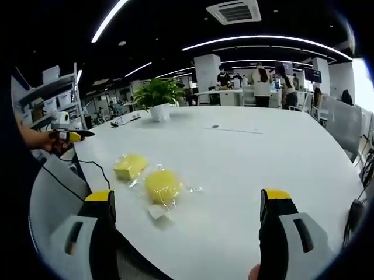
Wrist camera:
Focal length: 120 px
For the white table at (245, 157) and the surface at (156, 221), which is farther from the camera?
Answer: the white table at (245, 157)
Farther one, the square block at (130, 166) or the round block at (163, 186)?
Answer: the square block
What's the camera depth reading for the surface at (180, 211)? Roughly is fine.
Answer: approximately 22 centimeters
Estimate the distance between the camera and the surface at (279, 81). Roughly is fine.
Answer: approximately 232 centimeters
